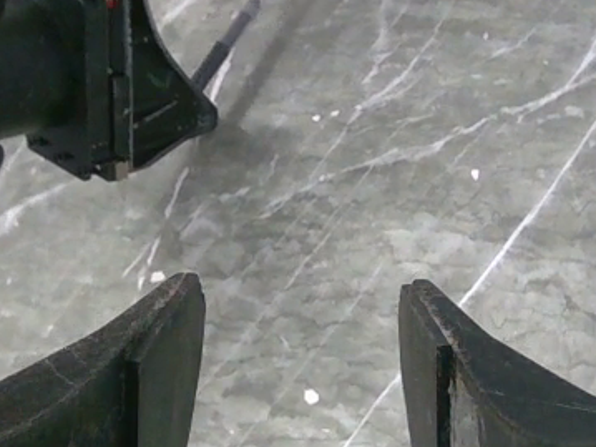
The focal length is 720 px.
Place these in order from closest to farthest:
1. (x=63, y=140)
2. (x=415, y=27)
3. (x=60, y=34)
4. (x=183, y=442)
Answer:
(x=183, y=442), (x=60, y=34), (x=63, y=140), (x=415, y=27)

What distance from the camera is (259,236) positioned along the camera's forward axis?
1.248 ft

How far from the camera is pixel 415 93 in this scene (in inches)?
14.53

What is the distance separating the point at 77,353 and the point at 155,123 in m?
0.267

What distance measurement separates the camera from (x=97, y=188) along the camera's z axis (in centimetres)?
43.6

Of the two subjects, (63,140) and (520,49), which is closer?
(63,140)

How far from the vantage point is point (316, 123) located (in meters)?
0.388

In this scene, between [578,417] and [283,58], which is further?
[283,58]

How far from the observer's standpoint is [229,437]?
353mm

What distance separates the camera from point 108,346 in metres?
0.107

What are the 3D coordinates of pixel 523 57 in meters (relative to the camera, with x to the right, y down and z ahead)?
(0.112, -0.083, 0.351)

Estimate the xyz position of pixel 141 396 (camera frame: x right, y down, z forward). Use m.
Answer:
(-0.023, 0.025, 0.107)

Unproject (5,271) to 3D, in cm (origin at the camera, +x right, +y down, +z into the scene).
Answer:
(-17.6, 2.9, 44.4)

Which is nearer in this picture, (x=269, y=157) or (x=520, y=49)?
(x=520, y=49)

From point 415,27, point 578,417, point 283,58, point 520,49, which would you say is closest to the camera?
point 578,417

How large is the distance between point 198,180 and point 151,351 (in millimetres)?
299

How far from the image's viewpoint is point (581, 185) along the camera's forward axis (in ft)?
1.054

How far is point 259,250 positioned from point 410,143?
0.313 ft

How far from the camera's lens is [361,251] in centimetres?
35.5

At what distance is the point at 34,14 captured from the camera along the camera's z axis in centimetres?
29.4

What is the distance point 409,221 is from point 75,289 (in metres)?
0.198

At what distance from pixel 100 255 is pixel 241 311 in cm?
10.1

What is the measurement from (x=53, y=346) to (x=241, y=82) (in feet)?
0.601
